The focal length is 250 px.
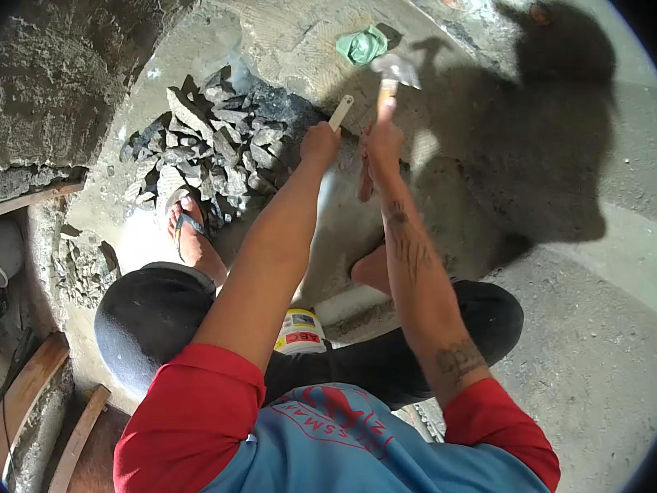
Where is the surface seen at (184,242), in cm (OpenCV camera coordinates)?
(-33.0, -1.1, 51.5)

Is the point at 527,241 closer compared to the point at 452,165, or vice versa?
the point at 452,165

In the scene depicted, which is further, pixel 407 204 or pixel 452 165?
pixel 452 165

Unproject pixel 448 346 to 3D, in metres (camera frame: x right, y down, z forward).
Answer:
(0.146, 0.117, 0.262)

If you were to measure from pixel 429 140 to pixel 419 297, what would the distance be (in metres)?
0.510

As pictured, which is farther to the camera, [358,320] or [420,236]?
[358,320]

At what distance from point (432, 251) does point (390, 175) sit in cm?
13.0

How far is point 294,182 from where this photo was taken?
1.190 ft

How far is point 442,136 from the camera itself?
0.638 metres

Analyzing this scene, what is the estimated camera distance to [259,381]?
0.599 feet

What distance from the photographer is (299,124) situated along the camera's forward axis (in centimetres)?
57.7

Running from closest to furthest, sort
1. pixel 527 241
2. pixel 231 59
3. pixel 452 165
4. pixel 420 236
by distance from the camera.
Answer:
pixel 420 236 → pixel 231 59 → pixel 452 165 → pixel 527 241

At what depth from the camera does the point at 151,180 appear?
53.3cm

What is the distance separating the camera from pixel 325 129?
48.8cm

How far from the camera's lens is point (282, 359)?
0.422 m

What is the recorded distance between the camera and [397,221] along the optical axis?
1.181 ft

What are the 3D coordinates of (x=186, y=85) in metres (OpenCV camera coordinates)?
(-0.349, -0.413, 0.466)

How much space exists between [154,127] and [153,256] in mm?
345

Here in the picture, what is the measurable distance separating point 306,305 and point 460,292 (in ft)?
1.531

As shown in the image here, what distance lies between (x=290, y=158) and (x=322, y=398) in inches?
21.01

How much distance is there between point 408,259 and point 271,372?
295 millimetres

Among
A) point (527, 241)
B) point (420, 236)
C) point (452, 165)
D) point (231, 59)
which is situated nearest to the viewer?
point (420, 236)

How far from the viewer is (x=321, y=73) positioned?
0.517 m
